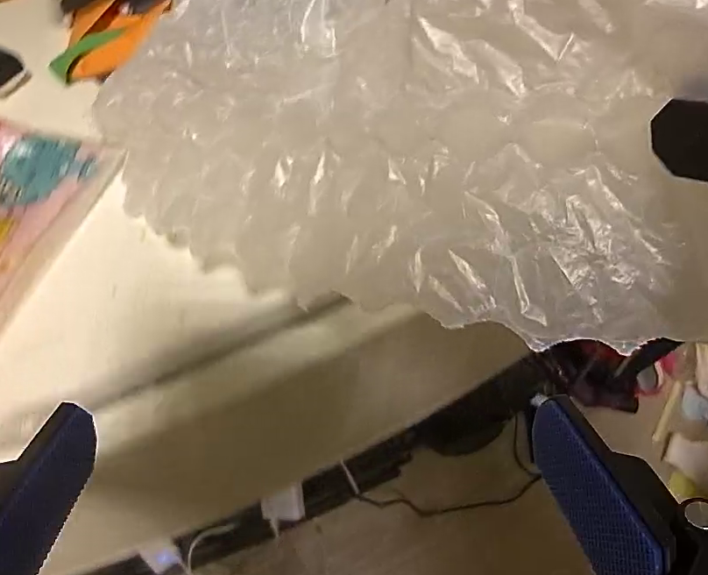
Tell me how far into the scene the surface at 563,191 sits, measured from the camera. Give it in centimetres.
12.4 cm

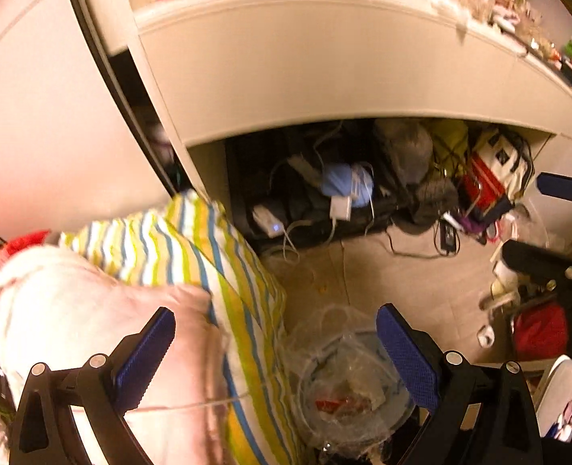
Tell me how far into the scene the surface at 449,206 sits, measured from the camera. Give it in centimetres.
72.5 cm

